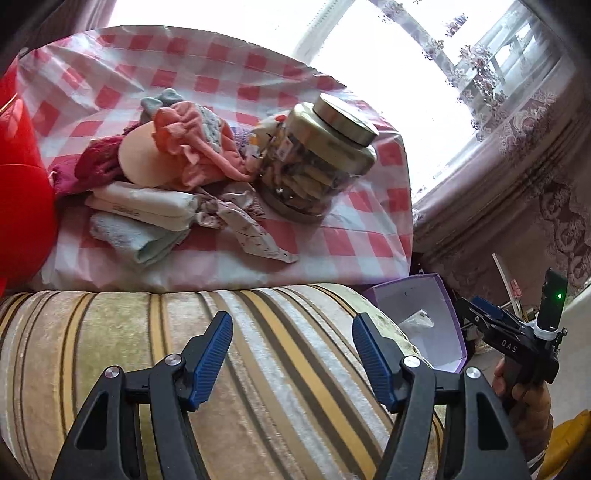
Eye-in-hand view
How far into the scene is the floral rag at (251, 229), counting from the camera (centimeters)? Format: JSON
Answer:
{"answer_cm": 24.5}
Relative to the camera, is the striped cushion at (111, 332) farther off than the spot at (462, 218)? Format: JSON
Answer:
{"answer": false}
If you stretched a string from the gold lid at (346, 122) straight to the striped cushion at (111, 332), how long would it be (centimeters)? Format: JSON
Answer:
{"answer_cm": 29.8}
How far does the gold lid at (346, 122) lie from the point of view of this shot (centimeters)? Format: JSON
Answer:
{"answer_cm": 22.7}
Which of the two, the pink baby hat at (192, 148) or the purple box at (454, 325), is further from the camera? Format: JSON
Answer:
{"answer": "purple box"}
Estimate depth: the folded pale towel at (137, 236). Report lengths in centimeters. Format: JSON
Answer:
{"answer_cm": 17.5}
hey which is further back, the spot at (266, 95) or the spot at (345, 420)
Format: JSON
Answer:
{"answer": "spot at (266, 95)"}
